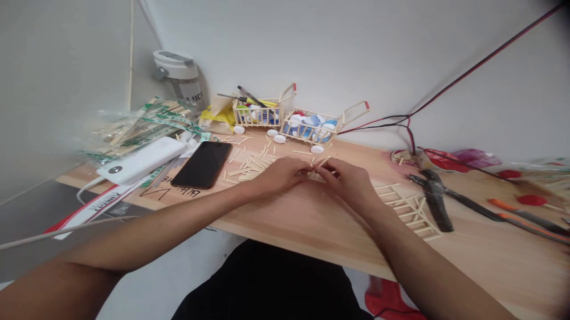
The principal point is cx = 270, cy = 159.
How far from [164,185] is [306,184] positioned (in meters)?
0.289

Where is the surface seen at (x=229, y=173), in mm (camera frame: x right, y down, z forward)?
(-90, 40, 308)

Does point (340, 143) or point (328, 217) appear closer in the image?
point (328, 217)

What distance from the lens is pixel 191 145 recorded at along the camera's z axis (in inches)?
13.29

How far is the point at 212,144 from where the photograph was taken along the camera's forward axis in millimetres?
362

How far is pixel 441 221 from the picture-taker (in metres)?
0.273

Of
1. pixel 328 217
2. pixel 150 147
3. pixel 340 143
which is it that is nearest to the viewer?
pixel 328 217

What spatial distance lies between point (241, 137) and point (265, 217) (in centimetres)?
27.5

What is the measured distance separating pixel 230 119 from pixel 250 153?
0.158m

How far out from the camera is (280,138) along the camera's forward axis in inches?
14.67

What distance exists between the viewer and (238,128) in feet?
1.283

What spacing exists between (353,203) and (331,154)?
0.207 meters

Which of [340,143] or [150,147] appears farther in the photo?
[340,143]

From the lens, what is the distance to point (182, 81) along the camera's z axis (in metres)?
0.380

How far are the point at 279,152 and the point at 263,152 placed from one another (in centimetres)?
4.0

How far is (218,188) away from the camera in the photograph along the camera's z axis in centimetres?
28.2

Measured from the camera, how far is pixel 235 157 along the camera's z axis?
0.344 meters

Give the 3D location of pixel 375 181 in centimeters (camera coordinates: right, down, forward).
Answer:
(25.0, 6.9, 33.6)

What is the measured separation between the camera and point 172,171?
29.7 centimetres

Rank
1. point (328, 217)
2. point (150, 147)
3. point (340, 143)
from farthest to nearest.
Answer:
point (340, 143) → point (150, 147) → point (328, 217)

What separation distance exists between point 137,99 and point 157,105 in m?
0.041

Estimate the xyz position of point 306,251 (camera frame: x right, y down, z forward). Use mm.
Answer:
(56, 189, 218)
